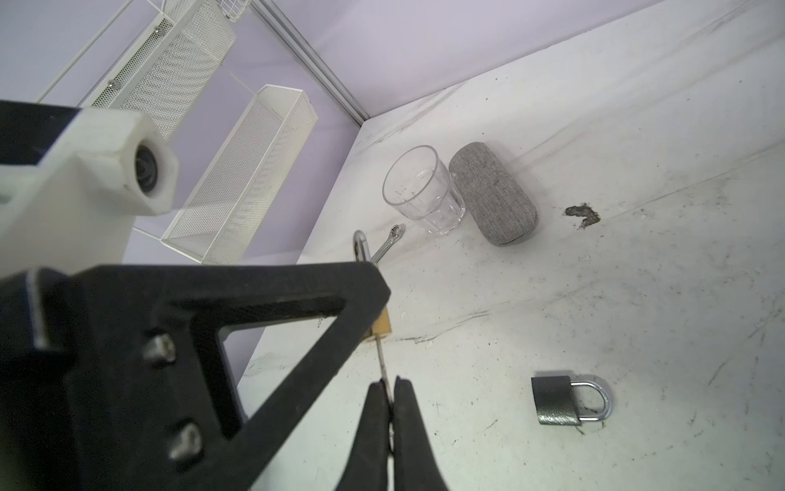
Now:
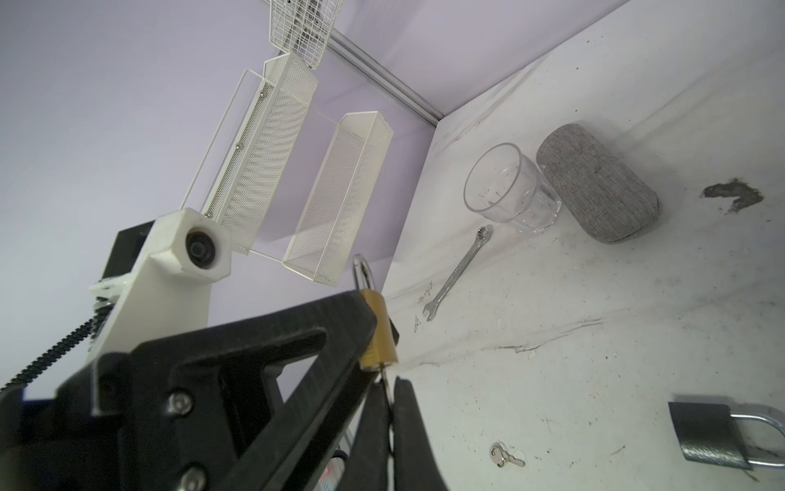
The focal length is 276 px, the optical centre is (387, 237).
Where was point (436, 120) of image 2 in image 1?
[361, 120]
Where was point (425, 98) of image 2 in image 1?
[353, 95]
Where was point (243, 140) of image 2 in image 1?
[120, 78]
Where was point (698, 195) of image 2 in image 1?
[561, 213]
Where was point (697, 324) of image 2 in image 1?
[554, 313]
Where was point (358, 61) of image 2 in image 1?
[287, 35]
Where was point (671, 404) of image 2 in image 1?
[533, 379]
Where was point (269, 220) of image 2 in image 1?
hidden
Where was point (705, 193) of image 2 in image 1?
[566, 212]
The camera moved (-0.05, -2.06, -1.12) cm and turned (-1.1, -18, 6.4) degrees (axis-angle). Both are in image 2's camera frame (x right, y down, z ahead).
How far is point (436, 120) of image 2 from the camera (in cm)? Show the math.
In image 1: (361, 120)
Lens distortion: small
Corrected for the turn = (361, 120) rotated by (1.1, 18, -6.4) degrees = (435, 111)
Disparity in y = 111 − 120 = -9 px, too small to triangulate
Depth by eye ≈ 75.2 cm
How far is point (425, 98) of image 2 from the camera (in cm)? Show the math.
In image 1: (353, 95)
Lens distortion: small, but non-square pixels can throw off triangulation
Depth by eye ≈ 72.4 cm
